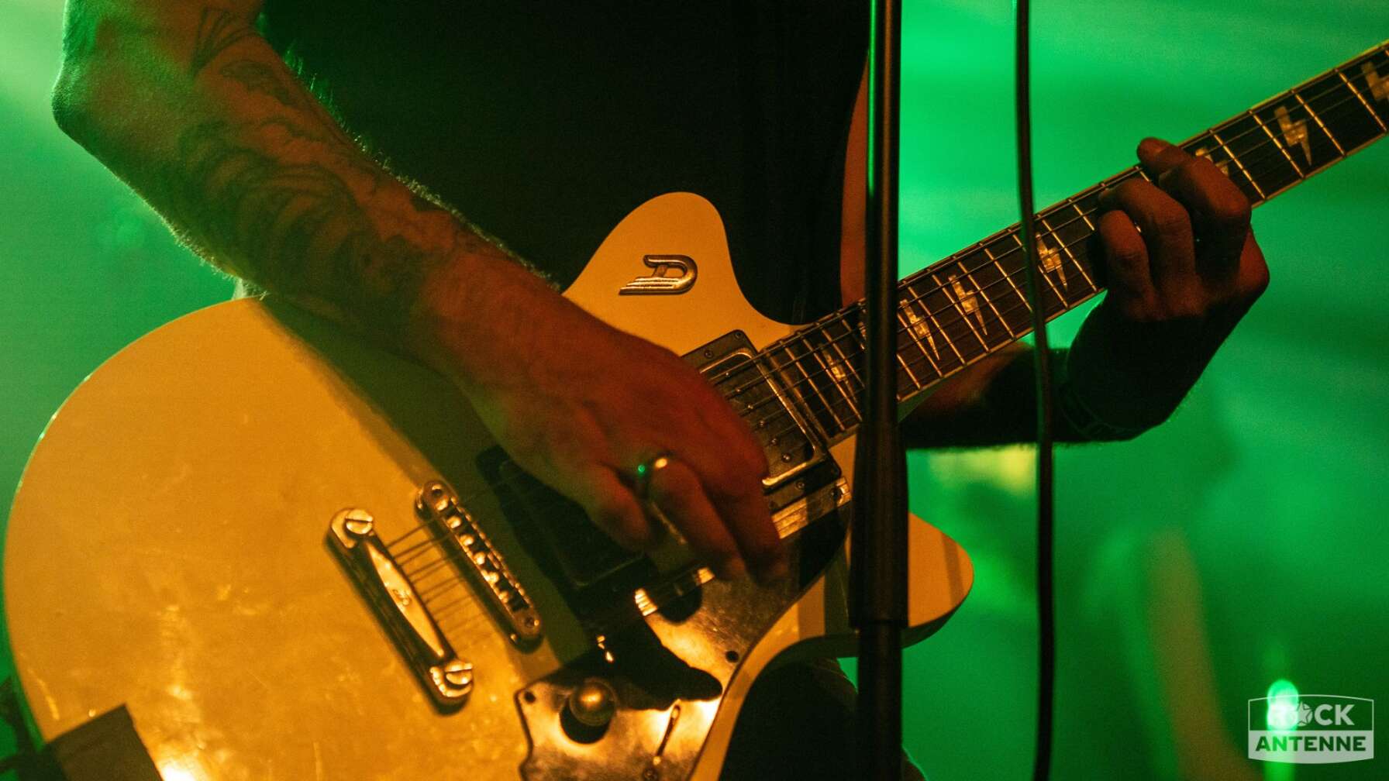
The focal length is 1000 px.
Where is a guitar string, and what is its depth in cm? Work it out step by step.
Pixel: (929, 314)
Opposite edges: (408, 551), (1353, 99)
Span in the image = sqrt((1353 - 408)^2 + (551 - 99)^2) = 1048 px
True span ≈ 46.0 cm
Depth = focal length * true span / span in the image = 1000 * 46.0 / 1048 = 43.9 cm
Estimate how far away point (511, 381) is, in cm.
33.6
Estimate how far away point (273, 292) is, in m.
0.375
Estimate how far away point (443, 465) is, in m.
0.361
